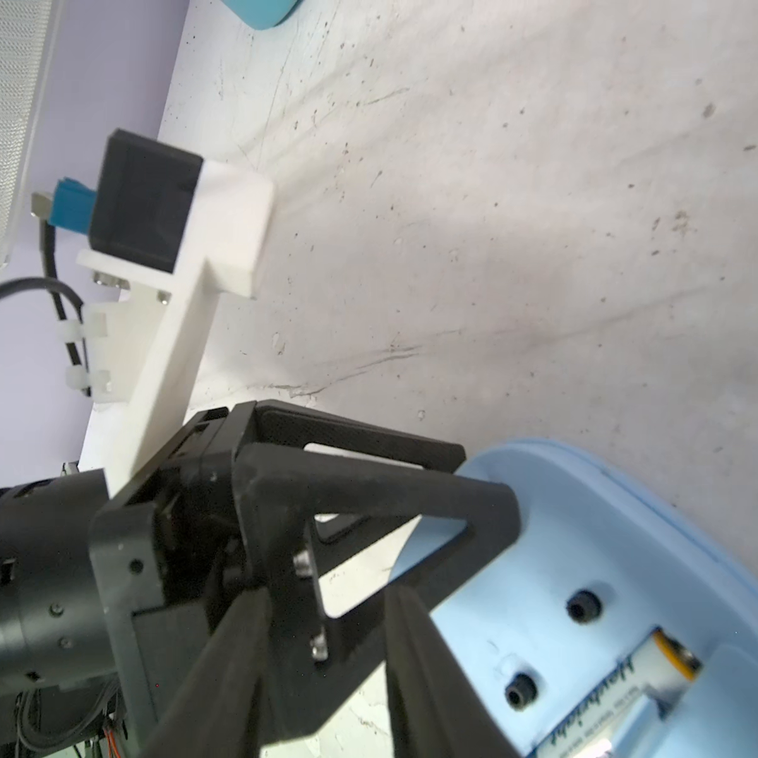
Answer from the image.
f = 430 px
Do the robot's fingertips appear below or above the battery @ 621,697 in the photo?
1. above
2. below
1. above
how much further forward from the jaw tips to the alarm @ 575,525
22 millimeters
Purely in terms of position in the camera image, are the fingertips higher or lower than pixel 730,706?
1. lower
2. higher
2. higher
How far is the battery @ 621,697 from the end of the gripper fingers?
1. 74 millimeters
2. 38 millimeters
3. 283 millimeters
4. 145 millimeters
1. 74 millimeters
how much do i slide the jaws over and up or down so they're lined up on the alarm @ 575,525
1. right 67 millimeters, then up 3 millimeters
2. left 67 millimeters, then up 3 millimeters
1. right 67 millimeters, then up 3 millimeters
